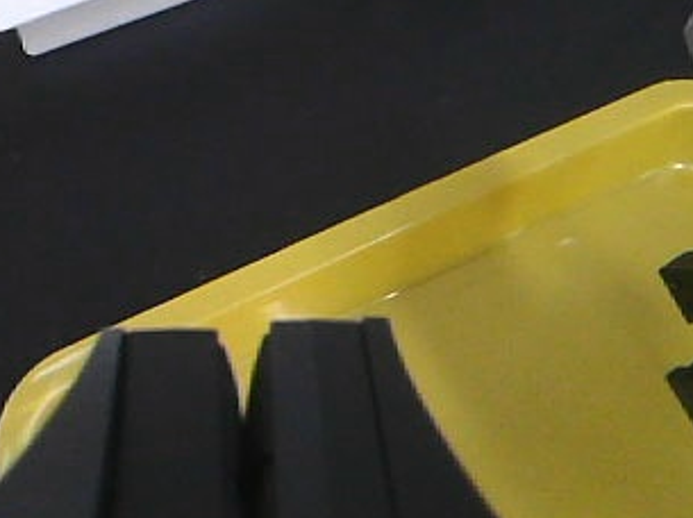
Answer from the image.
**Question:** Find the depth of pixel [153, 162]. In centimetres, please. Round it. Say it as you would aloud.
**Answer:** forty-eight centimetres

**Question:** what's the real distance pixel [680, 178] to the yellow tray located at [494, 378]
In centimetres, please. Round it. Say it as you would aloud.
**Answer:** twelve centimetres

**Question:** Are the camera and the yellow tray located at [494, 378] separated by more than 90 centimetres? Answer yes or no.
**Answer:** no

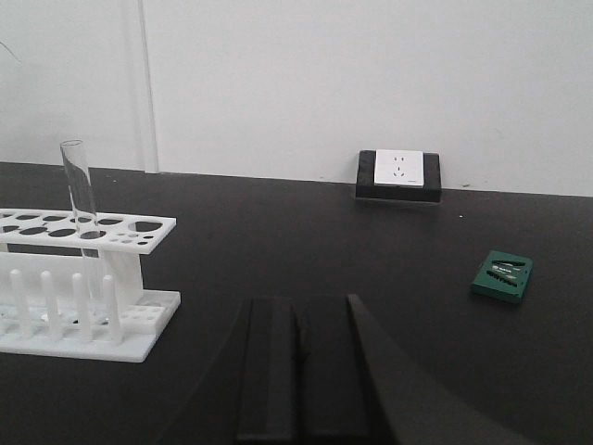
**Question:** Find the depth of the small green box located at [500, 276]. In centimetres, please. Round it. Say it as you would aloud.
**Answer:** fifty-three centimetres

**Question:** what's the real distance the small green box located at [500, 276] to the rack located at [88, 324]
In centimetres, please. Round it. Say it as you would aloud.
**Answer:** forty-four centimetres

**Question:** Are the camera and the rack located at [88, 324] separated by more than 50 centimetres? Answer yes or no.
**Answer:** no

